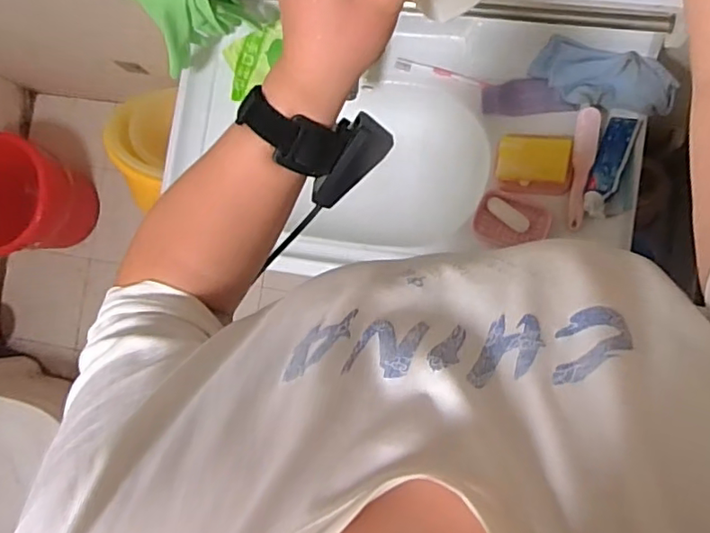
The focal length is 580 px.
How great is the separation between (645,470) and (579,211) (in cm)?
79.8

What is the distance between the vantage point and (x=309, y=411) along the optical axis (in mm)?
259

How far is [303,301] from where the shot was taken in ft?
1.137

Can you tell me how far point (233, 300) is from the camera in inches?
16.64

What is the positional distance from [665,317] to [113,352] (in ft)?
0.948

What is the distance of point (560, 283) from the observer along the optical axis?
0.289 m

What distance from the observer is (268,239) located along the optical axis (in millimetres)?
414

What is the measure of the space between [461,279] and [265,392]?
0.405 feet

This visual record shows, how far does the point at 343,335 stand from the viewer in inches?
11.66

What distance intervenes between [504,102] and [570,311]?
777 millimetres

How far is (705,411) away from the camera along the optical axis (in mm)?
197

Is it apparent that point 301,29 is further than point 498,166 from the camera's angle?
No

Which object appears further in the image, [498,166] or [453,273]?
[498,166]

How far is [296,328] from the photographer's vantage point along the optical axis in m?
0.319

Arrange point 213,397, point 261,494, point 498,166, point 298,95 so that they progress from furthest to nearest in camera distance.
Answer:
1. point 498,166
2. point 298,95
3. point 213,397
4. point 261,494

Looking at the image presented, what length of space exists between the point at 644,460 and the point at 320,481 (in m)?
0.120

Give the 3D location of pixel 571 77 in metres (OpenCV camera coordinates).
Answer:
(0.356, -0.309, 0.923)

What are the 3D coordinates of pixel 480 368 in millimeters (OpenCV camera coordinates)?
(60, 49, 271)

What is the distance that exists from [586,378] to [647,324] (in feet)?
0.137

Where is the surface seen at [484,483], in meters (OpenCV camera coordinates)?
(0.049, 0.081, 0.213)

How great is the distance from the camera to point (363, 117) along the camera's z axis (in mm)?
420

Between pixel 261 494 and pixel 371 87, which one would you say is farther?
pixel 371 87

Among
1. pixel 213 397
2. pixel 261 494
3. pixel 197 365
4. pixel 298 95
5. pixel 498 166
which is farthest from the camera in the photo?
pixel 498 166
